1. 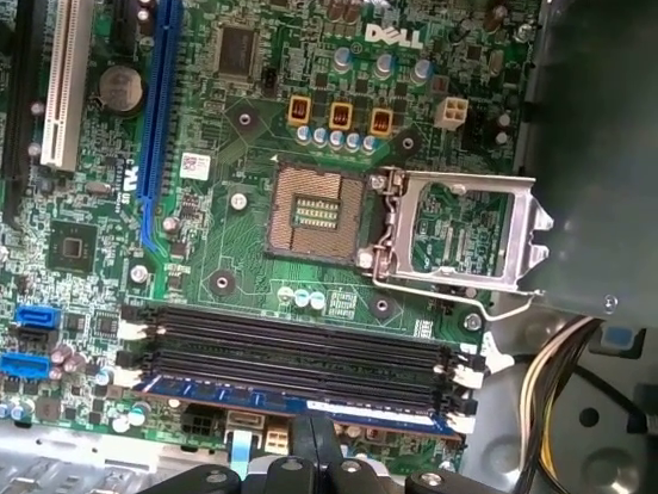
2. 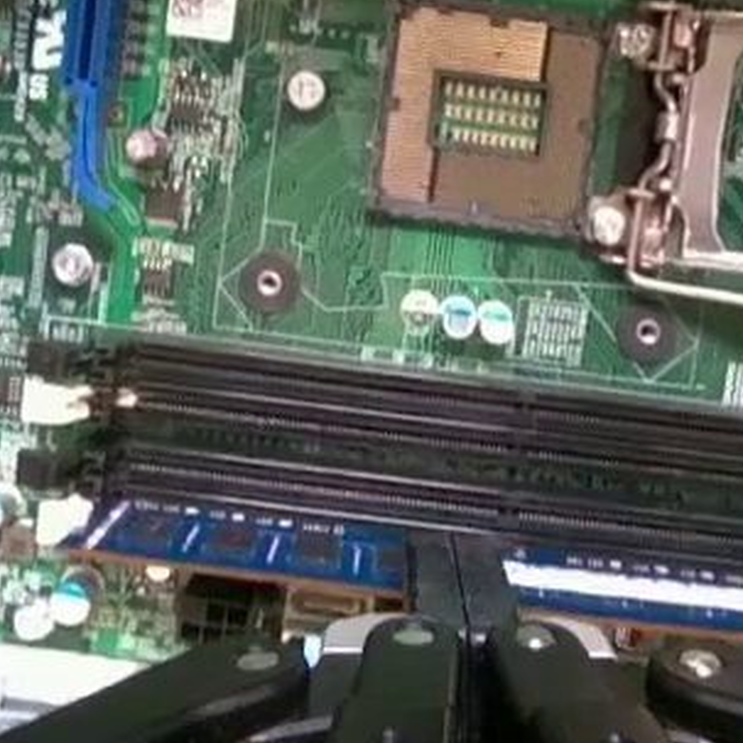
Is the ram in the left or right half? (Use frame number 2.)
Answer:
left
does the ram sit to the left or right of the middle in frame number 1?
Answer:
left
